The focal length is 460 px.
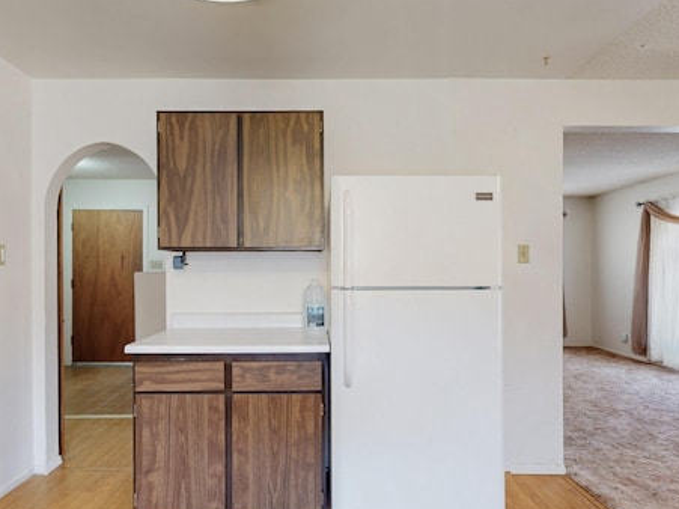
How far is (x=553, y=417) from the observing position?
282 centimetres

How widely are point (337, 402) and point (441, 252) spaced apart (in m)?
0.78

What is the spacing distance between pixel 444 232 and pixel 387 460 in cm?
100

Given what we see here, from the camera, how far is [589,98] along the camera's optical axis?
294cm

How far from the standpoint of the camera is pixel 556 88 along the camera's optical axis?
2.93m

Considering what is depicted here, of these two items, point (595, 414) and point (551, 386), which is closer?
point (551, 386)

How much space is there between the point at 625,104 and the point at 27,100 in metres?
3.59

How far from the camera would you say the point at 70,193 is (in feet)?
18.0

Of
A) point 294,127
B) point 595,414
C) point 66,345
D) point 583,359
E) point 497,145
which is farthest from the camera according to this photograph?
point 583,359

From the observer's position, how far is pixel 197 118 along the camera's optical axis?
7.86 feet

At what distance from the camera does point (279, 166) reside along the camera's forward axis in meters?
2.43

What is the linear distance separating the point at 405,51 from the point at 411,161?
0.62m

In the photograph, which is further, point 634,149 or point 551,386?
point 634,149

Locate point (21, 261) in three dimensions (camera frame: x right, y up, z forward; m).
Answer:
(-1.88, -0.04, 2.53)

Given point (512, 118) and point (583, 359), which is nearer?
point (512, 118)

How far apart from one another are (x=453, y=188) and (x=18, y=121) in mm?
2449

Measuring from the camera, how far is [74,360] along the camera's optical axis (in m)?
5.40

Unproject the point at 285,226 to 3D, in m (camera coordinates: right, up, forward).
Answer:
(-0.30, 0.15, 2.44)

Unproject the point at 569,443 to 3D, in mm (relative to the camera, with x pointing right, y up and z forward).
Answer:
(1598, -1328, 3308)

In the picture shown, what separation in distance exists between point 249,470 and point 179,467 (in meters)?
0.32

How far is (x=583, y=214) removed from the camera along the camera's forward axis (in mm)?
7605

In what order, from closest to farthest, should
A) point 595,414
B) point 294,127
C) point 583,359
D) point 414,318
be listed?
point 414,318, point 294,127, point 595,414, point 583,359

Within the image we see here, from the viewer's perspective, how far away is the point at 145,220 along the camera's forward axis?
5551 millimetres
